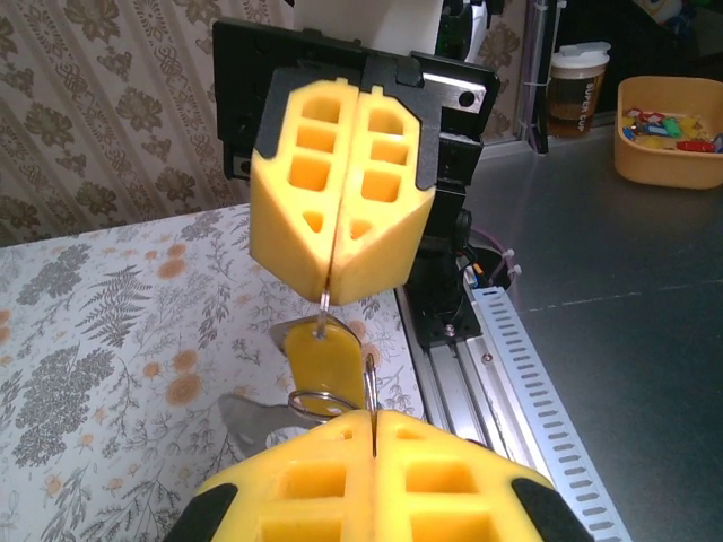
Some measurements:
Is the camera more than 0.03 m away from the spot at pixel (307, 452)?
yes

The spot at pixel (307, 452) is how far from the spot at pixel (45, 183), in meters?
0.867

The spot at pixel (123, 138): less than 1.3 m from camera?
yes

Determine the distance from the spot at pixel (591, 49) to the spot at pixel (124, 194). Answer in meters.
0.812

From where this photo was taken, how far away is the spot at pixel (591, 49), in meters?
0.684

